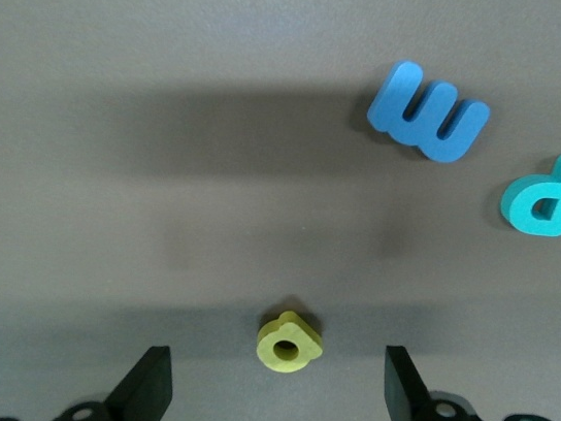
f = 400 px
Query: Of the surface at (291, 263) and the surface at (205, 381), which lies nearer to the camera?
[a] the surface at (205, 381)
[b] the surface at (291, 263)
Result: [b]
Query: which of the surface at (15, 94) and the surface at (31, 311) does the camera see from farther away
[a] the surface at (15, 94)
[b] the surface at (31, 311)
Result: [b]
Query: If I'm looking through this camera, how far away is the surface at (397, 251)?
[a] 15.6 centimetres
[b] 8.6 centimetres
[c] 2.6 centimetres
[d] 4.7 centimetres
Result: [a]
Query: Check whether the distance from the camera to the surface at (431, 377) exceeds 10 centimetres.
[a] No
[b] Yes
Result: [b]
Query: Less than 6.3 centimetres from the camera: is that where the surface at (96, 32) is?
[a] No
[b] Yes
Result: [a]
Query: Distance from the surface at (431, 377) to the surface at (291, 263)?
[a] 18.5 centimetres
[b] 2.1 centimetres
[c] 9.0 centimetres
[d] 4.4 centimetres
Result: [c]
